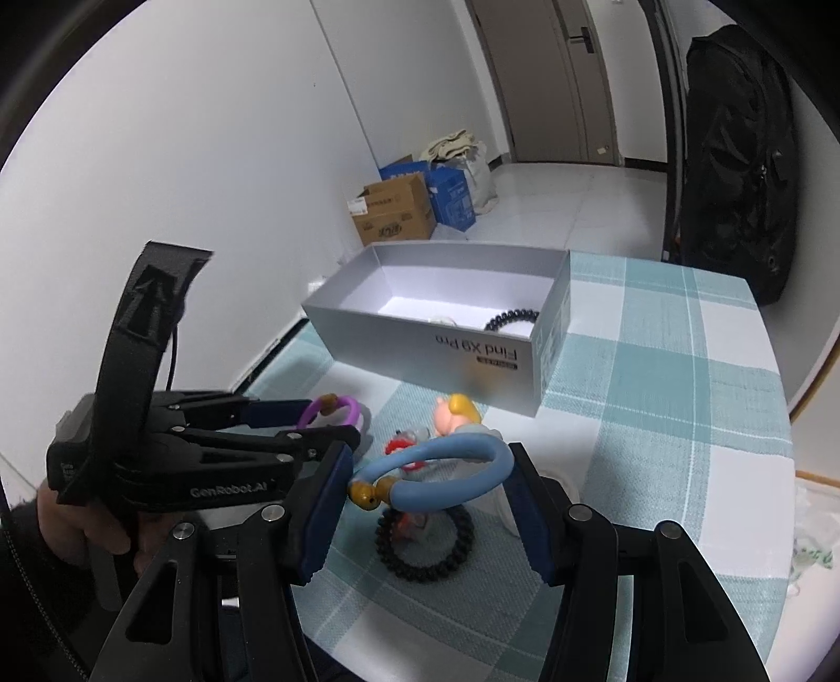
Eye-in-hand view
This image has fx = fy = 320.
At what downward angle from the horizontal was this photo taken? About 39°.
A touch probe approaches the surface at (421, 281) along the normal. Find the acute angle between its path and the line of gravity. About 86°.
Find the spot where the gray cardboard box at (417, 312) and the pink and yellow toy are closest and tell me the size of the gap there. About 1 cm.
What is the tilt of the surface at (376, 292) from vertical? About 3°.
